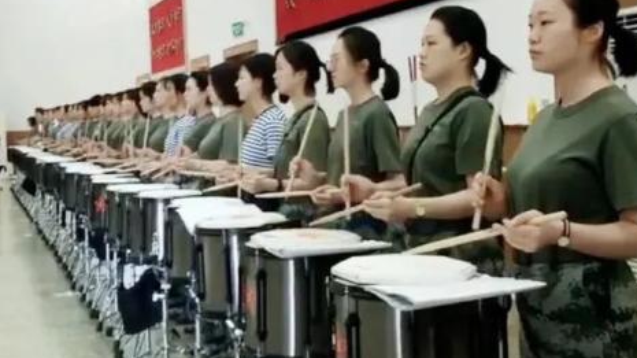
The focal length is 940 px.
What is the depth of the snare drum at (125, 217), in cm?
428.5
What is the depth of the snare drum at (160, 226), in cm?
375.8
